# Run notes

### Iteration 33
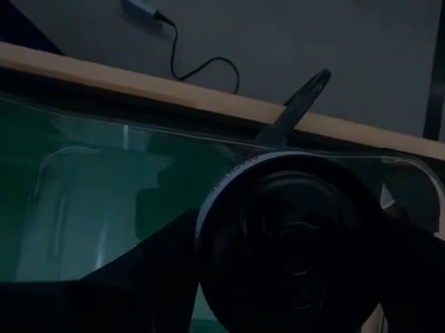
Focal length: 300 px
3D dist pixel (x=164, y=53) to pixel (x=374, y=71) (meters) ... 0.748

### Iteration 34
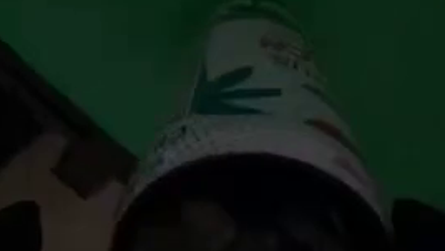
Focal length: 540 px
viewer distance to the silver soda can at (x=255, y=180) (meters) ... 0.107
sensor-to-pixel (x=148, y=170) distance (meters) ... 0.115
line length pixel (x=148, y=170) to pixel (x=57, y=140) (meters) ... 0.181
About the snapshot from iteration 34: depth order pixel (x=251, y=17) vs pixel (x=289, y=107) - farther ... pixel (x=251, y=17)
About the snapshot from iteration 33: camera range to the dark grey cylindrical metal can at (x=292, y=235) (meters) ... 0.093
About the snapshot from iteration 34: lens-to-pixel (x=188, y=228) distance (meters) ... 0.109
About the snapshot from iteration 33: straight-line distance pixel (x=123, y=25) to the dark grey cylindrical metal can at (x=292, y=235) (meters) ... 1.097
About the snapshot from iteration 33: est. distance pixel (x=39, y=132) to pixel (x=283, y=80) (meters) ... 0.924
